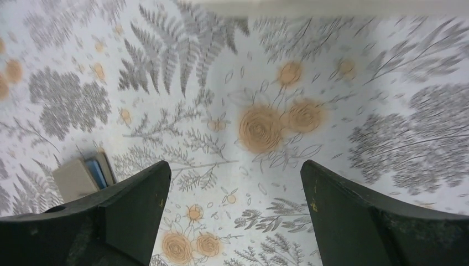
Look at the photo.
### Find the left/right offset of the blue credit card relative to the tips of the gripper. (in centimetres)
17.0 centimetres to the left

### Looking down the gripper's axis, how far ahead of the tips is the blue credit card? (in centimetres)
7.3 centimetres

